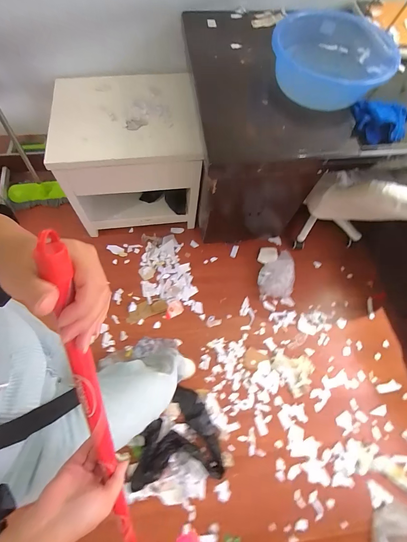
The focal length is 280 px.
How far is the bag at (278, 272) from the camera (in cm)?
133.0
